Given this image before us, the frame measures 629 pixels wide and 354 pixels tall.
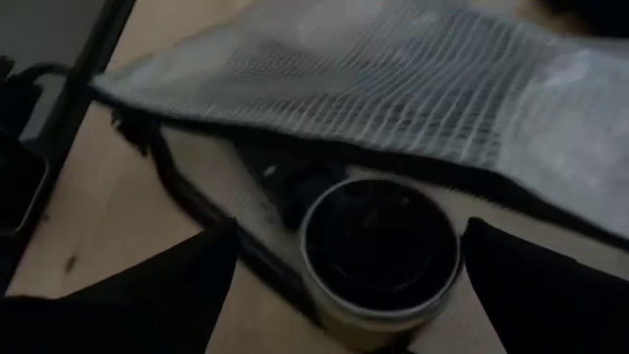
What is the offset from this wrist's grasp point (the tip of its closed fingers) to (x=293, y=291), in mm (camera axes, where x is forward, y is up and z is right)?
(43, -35, -22)

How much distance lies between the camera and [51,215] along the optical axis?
164 mm

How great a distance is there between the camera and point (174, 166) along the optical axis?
0.180m

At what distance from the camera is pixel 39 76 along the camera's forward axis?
0.180 meters

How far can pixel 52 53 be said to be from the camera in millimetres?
216

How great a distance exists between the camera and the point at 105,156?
0.595 ft

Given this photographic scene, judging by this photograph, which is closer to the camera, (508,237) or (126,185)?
(508,237)

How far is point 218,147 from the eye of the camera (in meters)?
0.188

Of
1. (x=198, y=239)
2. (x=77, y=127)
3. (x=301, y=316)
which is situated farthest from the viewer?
(x=77, y=127)

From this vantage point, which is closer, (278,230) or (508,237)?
(508,237)

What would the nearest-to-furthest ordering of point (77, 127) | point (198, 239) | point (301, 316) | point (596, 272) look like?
point (596, 272) → point (198, 239) → point (301, 316) → point (77, 127)

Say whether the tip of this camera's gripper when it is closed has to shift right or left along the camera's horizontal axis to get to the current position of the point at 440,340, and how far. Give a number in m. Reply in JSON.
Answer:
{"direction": "right", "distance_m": 0.048}

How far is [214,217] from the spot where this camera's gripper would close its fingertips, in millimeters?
87

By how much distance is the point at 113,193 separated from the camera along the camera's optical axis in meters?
0.172

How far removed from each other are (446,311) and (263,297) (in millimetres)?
89

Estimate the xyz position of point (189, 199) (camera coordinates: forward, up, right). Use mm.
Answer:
(172, -11, -69)

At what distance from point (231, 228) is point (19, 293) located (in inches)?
5.00

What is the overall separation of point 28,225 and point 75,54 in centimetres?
12.7

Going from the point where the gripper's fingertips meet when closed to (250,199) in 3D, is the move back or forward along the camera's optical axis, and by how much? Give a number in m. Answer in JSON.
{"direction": "forward", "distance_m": 0.065}

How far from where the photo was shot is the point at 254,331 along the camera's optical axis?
0.476ft

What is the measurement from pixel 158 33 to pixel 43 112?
9.1cm

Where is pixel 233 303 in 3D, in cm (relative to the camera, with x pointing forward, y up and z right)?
(15.0, -5.9, -4.0)

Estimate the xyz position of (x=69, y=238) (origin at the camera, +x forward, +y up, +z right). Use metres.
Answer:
(0.159, -0.030, -0.125)

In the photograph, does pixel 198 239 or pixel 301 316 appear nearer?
pixel 198 239

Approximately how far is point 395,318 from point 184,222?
0.392 feet

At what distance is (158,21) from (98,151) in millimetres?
115

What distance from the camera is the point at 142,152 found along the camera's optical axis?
7.21 inches
